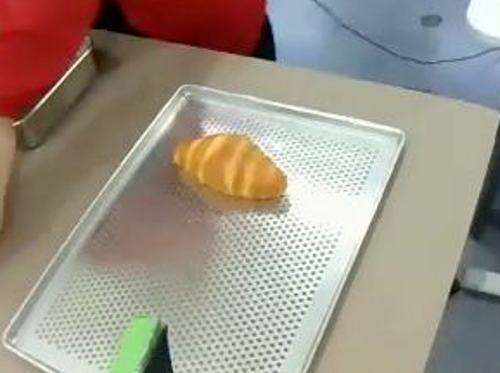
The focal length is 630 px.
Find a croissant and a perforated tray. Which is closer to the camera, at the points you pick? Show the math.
Croissant: at (229, 166), depth ≈ 66.1 cm
Perforated tray: at (205, 311), depth ≈ 59.0 cm
Compare the depths: 59.0 < 66.1
Answer: perforated tray
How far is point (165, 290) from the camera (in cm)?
60.8
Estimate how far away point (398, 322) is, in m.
0.57
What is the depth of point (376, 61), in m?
2.17
